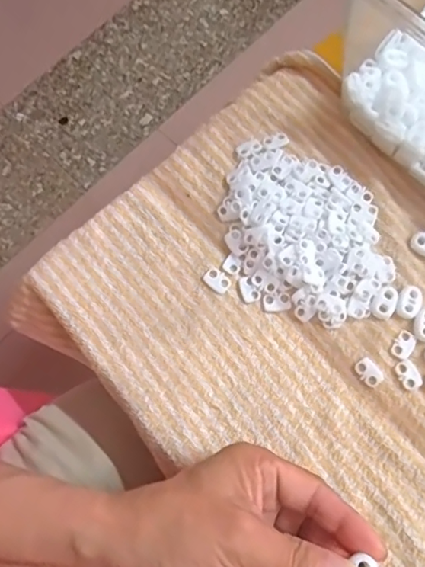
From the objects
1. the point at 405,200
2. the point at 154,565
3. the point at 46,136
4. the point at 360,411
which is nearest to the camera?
the point at 154,565

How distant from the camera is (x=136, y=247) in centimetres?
36.6

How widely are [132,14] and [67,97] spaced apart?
21.7 cm

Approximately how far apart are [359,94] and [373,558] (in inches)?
10.77

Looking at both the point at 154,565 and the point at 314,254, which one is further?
the point at 314,254

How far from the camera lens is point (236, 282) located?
35.4 centimetres

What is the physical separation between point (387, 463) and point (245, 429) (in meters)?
0.09

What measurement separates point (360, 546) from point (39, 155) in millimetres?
892

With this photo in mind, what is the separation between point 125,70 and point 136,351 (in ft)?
2.66

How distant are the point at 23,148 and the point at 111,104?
18.4cm

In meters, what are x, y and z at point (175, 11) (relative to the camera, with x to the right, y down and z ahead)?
(-0.074, -0.545, 1.039)

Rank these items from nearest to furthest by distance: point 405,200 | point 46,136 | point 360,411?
point 360,411
point 405,200
point 46,136

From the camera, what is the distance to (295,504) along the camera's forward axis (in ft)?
0.90

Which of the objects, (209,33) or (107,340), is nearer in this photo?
(107,340)

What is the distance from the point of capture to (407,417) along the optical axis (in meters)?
0.33

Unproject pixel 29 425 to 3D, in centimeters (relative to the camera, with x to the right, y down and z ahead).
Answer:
(-13.9, 10.8, 39.7)

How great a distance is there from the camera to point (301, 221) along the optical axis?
353 millimetres

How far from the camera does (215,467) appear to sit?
273 millimetres

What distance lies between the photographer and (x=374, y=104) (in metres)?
0.34

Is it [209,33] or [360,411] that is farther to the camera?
[209,33]

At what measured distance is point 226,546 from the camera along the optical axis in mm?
235

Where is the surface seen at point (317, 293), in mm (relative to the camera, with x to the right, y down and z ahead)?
(70, 6, 345)

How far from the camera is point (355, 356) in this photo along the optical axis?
1.107 ft
